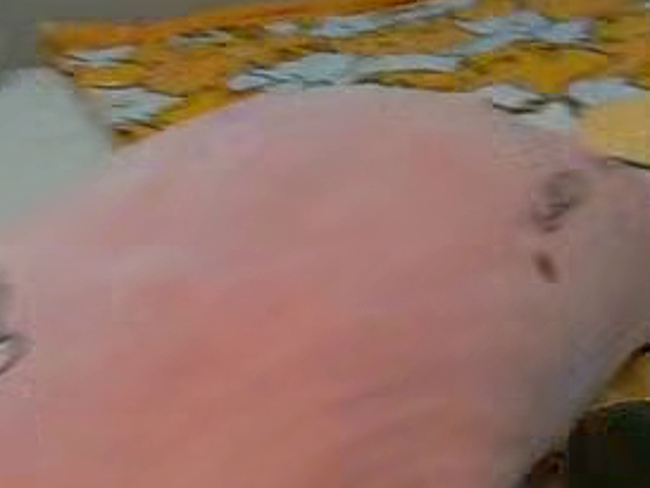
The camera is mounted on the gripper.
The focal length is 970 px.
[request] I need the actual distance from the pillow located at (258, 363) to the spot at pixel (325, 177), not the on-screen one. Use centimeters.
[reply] Approx. 9.8 cm
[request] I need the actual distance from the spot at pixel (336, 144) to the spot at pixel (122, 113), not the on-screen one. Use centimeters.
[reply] Approx. 66.1 cm
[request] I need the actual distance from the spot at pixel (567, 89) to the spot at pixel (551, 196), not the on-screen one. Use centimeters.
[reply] Approx. 58.8 cm
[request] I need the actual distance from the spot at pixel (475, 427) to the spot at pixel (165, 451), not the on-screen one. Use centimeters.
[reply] Approx. 8.1 cm
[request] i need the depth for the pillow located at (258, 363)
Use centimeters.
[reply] Approx. 24.1 cm
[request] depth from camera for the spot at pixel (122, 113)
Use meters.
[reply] Approx. 0.969 m
